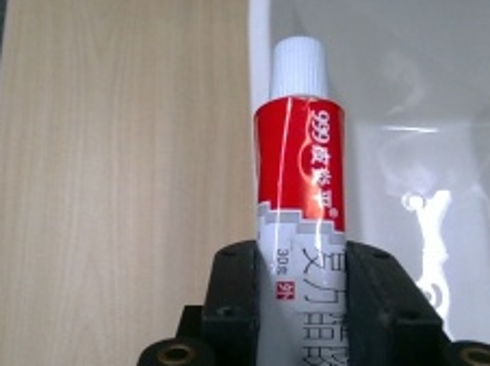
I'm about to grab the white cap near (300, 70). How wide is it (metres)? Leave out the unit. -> 0.012
